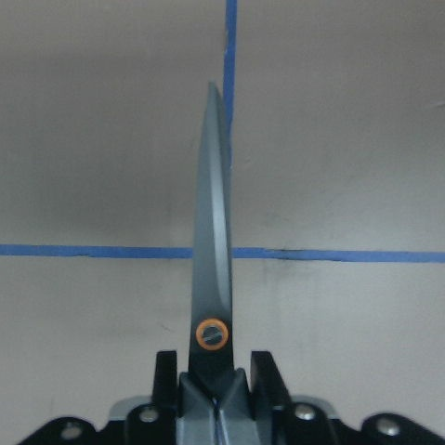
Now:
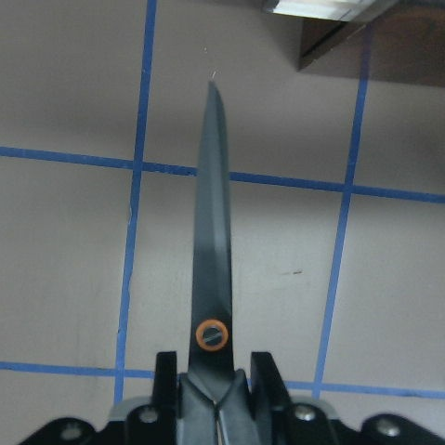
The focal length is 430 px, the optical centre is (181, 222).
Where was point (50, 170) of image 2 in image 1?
out of view
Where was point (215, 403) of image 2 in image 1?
moved
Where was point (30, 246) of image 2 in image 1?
[102, 92]
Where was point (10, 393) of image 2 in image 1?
[87, 288]
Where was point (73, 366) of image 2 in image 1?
[165, 247]
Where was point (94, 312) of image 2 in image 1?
[187, 174]
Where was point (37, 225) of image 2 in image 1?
[110, 63]
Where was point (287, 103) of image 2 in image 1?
out of view
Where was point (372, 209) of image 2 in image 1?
out of view
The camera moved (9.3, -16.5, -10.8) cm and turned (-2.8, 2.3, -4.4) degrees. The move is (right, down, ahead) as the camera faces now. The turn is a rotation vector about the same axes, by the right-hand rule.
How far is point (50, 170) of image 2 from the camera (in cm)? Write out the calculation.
Same point in image 1: out of view, so can't triangulate
Depth by eye ≈ 46.6 cm
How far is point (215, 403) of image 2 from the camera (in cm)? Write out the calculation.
Same point in image 1: it moved, so can't triangulate
Depth by eye ≈ 14.3 cm
